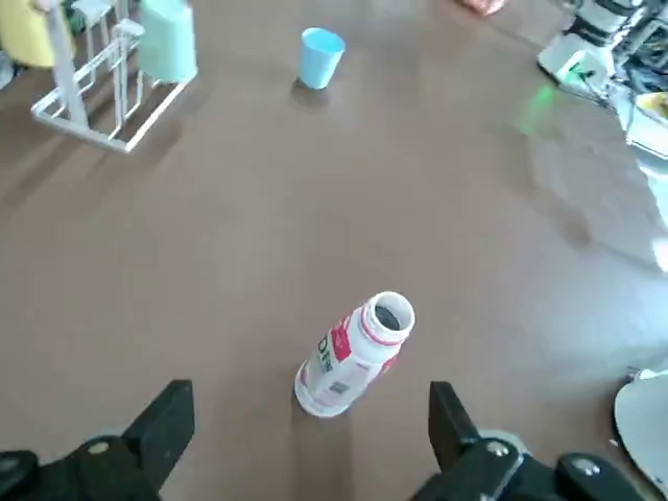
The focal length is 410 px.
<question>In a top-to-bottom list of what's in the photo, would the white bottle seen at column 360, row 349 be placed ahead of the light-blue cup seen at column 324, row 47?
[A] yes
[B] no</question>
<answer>B</answer>
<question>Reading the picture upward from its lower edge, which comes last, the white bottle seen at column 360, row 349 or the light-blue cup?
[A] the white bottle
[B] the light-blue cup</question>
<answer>B</answer>
